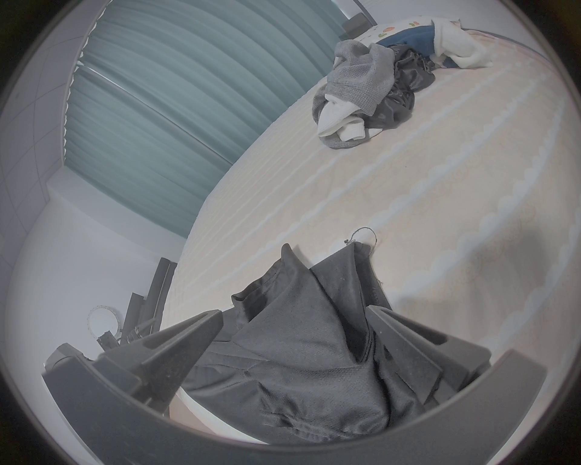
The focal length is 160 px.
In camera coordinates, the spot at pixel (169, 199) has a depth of 67.1 in.
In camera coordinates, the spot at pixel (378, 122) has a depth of 7.7 in.
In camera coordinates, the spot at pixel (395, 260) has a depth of 5.0 in.
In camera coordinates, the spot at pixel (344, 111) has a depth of 7.7 in.
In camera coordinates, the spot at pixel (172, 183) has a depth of 60.9 in.
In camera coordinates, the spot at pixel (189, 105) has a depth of 38.6 in.
